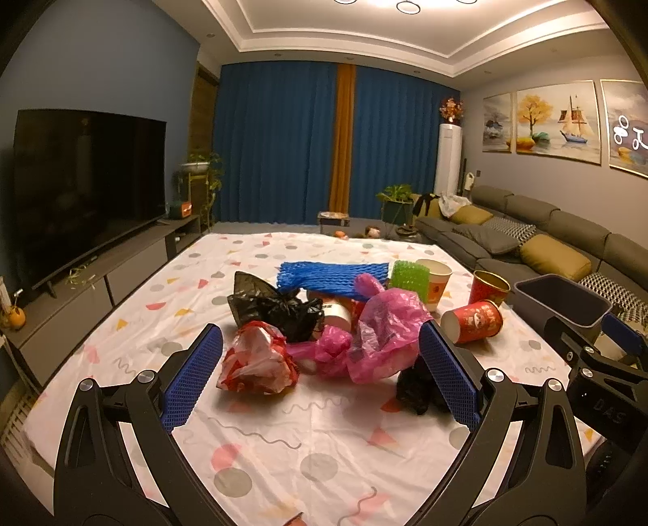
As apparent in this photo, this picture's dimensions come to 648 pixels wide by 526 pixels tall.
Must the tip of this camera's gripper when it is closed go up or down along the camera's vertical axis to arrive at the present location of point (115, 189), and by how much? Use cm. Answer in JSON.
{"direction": "up", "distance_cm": 47.3}

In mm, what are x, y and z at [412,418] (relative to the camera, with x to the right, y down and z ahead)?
(96, 170, 206)

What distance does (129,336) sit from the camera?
269mm

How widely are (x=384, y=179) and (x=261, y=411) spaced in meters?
3.458

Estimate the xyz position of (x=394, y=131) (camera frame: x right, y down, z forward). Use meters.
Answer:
(1.035, -1.785, 3.045)

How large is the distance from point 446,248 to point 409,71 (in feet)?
8.584

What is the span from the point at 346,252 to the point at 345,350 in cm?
43.1

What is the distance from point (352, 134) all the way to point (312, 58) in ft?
4.178

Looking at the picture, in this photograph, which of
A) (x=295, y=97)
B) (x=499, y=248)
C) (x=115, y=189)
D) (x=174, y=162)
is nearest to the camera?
(x=115, y=189)

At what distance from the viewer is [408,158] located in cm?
318.4

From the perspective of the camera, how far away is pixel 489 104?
7.197ft

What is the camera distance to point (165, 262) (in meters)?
1.545

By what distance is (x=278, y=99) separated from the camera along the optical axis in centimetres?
281.9

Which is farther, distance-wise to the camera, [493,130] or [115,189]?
[493,130]

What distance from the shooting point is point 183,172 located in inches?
78.99

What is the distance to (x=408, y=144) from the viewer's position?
122.58 inches

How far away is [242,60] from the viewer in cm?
248.1

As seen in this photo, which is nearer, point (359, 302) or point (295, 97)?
point (359, 302)

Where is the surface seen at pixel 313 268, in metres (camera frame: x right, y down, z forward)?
(-0.011, 0.016, 0.375)

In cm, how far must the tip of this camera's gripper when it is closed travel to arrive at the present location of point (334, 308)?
18.2

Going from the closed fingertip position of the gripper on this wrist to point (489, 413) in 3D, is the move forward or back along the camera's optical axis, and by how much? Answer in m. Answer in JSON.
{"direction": "back", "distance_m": 0.084}

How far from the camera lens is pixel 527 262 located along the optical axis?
1.423 meters

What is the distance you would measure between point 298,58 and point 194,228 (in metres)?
2.668

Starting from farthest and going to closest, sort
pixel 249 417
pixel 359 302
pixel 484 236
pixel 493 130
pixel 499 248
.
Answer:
pixel 493 130 > pixel 484 236 > pixel 499 248 > pixel 359 302 > pixel 249 417

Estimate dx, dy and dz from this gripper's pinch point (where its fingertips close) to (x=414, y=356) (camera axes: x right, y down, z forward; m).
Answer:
(0.091, 0.060, 0.082)

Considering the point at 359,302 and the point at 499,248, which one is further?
the point at 499,248

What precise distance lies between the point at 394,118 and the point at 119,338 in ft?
12.067
